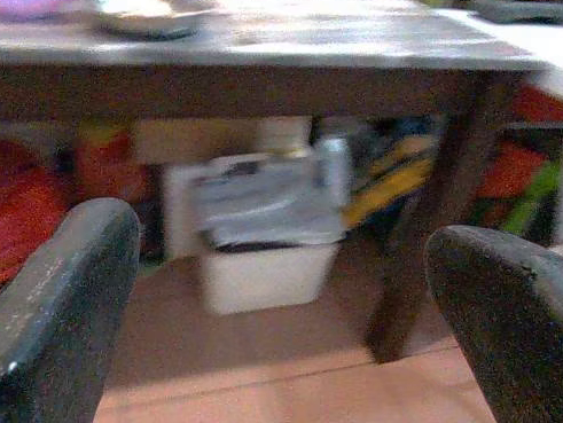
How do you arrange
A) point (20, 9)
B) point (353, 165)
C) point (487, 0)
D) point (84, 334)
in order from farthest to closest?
point (353, 165) > point (487, 0) > point (20, 9) > point (84, 334)

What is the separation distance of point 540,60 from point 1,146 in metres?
0.857

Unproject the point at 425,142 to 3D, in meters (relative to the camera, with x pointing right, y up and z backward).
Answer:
(0.314, 0.150, -1.030)

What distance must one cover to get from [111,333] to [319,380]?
0.983 metres

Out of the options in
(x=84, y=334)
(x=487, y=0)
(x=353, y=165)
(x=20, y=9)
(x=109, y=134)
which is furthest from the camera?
(x=353, y=165)

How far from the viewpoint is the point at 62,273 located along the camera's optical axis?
2.67 inches

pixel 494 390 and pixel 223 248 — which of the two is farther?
pixel 223 248

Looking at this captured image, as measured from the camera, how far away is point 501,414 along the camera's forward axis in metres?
0.081

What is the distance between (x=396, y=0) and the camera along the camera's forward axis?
903mm

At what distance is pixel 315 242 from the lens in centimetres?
102.9

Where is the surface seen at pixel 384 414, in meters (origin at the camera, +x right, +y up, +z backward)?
(0.207, -0.410, -0.958)

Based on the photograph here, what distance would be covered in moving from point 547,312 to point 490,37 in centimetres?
77.4

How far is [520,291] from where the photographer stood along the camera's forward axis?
0.246 ft

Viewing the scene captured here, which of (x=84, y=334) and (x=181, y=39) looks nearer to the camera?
(x=84, y=334)

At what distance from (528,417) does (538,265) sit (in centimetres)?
2.4

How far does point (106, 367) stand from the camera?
0.082 meters

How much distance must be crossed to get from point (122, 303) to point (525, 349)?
0.072 metres

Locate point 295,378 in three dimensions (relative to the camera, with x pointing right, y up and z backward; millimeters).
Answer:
(28, -355, -997)

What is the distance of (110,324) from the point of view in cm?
8.4

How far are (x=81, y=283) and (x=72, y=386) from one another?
15mm

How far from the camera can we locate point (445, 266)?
0.323 ft

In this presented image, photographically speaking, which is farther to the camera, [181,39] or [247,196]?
[247,196]

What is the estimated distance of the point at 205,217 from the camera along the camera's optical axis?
3.194 feet
